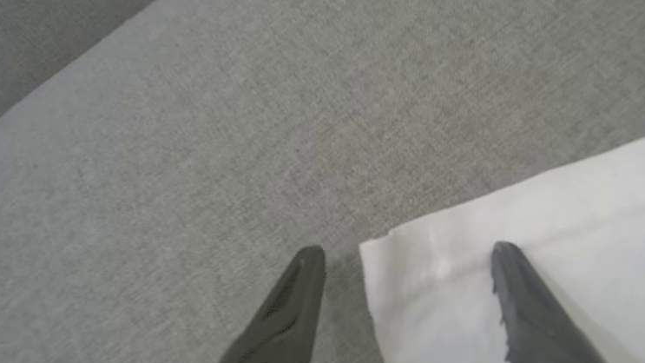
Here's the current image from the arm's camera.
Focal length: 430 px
[request] how about the spot at (x=589, y=102), is it farther than 17 centimetres from the camera
[reply] No
[request] What's the distance from my viewpoint to the spot at (x=164, y=322)? Tell me briefly.
[reply] Estimated at 11.7 centimetres.
[request] Quick one: depth of the spot at (x=200, y=320)? Tell me briefly.
[reply] Roughly 11.4 centimetres from the viewpoint.
[request] Please give distance of the spot at (x=104, y=221) from the spot at (x=386, y=226). Tell me briefly.
[reply] Looks like 8.4 centimetres.
